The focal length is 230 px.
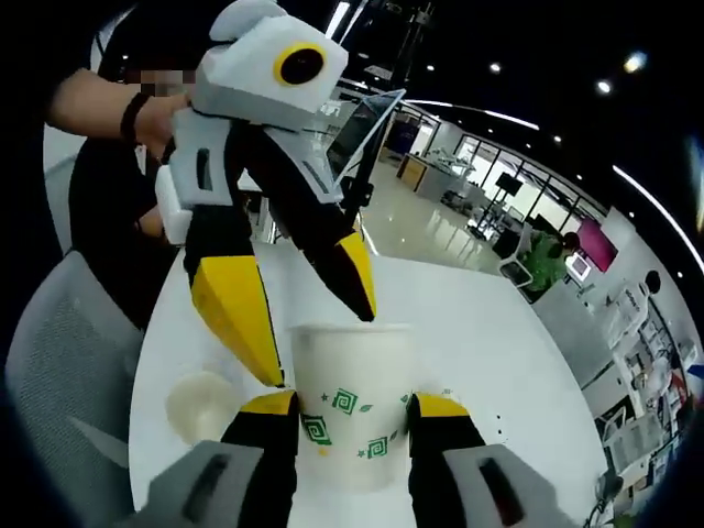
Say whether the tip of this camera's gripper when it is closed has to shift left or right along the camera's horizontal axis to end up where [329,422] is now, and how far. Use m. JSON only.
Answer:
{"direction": "left", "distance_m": 0.021}

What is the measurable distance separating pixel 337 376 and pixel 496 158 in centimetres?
614.6

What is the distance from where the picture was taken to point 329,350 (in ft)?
0.292

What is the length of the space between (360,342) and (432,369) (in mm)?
365

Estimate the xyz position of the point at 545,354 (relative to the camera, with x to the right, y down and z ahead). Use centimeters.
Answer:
(65.2, 24.4, 55.8)

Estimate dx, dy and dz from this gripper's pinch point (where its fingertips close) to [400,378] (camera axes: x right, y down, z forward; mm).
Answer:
(9, -14, -36)

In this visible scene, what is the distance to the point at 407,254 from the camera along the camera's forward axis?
90.94 inches

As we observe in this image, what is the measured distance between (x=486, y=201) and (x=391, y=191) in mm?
2198

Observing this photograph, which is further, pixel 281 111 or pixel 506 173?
pixel 506 173

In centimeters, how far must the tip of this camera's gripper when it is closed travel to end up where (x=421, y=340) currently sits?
34.1

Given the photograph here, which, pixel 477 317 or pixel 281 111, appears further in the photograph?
pixel 477 317

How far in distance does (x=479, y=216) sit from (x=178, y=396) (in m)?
5.160

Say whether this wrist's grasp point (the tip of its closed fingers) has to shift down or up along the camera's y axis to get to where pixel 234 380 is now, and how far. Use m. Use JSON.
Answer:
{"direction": "down", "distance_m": 0.076}

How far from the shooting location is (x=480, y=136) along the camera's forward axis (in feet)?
14.471

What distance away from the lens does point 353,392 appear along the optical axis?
0.085 metres

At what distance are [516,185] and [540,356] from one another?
361.1cm

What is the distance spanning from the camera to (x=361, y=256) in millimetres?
129

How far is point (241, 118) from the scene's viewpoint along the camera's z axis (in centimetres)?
9.1

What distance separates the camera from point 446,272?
0.692 m

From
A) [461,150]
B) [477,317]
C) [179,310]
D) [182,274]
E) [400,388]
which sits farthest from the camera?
[461,150]

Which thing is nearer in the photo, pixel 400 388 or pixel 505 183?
pixel 400 388

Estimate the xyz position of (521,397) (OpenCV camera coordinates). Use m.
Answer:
(0.402, 0.274, 0.393)

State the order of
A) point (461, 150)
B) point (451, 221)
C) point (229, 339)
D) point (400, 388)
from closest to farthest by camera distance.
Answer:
point (229, 339)
point (400, 388)
point (451, 221)
point (461, 150)

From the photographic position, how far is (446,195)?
4.317m

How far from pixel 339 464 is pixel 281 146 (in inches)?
6.62

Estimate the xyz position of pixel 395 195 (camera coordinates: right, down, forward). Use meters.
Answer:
(0.735, -1.526, 3.780)

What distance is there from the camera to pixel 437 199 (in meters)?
4.301
